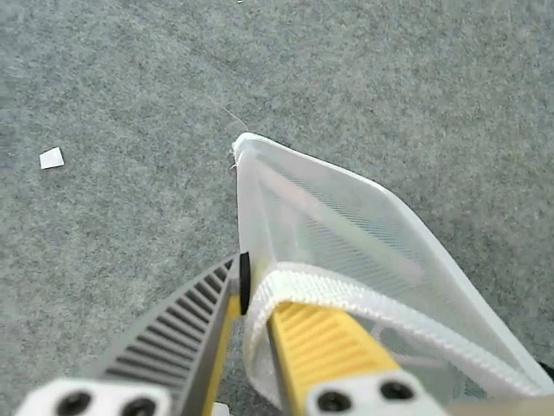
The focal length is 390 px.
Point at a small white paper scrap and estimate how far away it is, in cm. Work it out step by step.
Pixel: (52, 157)
Opposite edges: (40, 161), (62, 155)
Size in pixels = √((62 − 40)² + (161 − 155)²) = 23 px
True size ≈ 1.5 cm
Depth = focal length × true size / size in pixels = 390 × 1.5 / 23 = 25.4 cm
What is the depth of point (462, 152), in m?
0.324
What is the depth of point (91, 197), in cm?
27.6
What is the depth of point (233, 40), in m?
0.302
